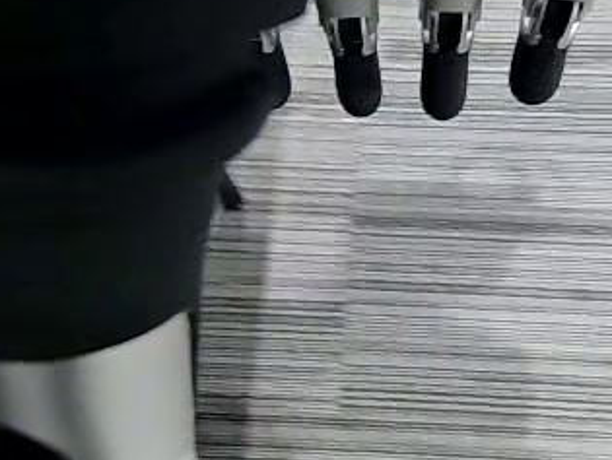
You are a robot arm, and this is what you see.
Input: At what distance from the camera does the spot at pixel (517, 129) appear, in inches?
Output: Roughly 25 inches from the viewpoint.
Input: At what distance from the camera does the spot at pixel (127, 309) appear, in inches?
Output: Roughly 3 inches from the viewpoint.
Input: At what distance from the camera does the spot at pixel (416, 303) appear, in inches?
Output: Roughly 23 inches from the viewpoint.
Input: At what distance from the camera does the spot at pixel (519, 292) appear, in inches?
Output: Roughly 23 inches from the viewpoint.
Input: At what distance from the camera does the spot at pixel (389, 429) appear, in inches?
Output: Roughly 22 inches from the viewpoint.
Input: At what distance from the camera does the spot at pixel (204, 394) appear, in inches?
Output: Roughly 23 inches from the viewpoint.
